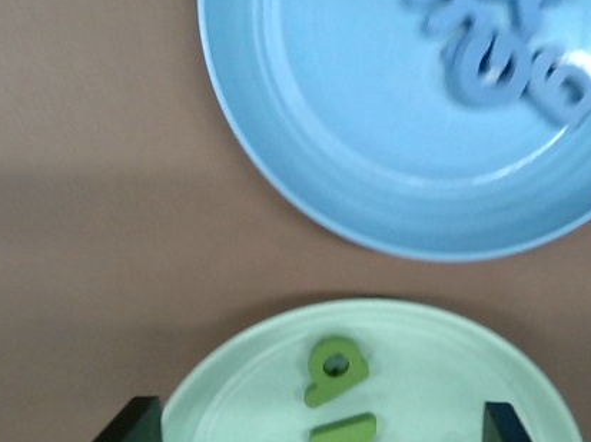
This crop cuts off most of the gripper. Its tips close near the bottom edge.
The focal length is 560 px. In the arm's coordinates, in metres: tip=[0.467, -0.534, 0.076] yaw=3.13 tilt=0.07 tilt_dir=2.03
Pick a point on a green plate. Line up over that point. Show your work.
Green plate: pixel (468, 364)
Spot straight below the gripper: (328, 344)
Offset right in the picture ≈ 0.059 m
Offset up in the picture ≈ -0.011 m
Picture right, in the arm's axes = (cos(yaw), sin(yaw)) = (cos(3.13), sin(3.13)) = (-1.000, 0.012)
Picture up, in the arm's axes = (-sin(yaw), cos(yaw)) = (-0.012, -1.000)
Move = offset right × picture right + offset up × picture up = 0.059 × (-1.000, 0.012) + (-0.011) × (-0.012, -1.000) = (-0.059, 0.012) m
Goal = tip + move = (0.467, -0.534) + (-0.059, 0.012) = (0.408, -0.522) m
Length of the move = √((-0.059)² + 0.012²) = 0.060 m
Lined up before moving (within 0.02 m)? 0.060 ≥ 0.02, so no
